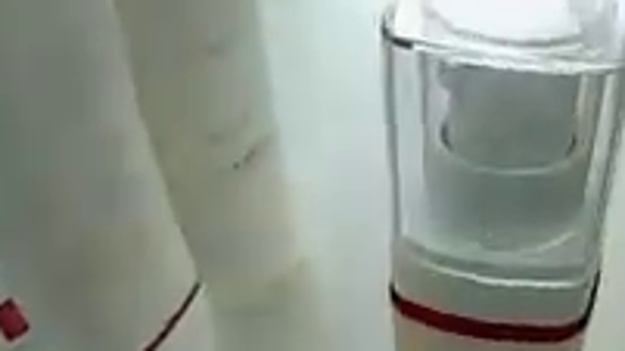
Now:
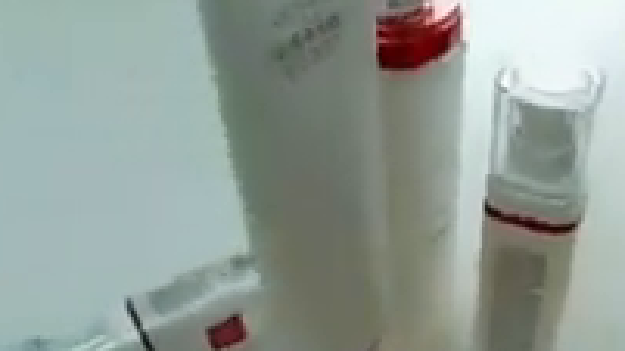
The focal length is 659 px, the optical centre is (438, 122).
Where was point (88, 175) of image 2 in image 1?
out of view
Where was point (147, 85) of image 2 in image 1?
hidden
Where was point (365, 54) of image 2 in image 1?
out of view
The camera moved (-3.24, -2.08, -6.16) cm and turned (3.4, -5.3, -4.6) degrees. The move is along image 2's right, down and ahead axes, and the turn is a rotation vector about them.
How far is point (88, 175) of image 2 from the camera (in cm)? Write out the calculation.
Same point in image 1: out of view, so can't triangulate
Estimated depth ≈ 33.3 cm
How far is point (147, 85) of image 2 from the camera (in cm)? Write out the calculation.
Same point in image 1: hidden, so can't triangulate
Estimated depth ≈ 42.5 cm
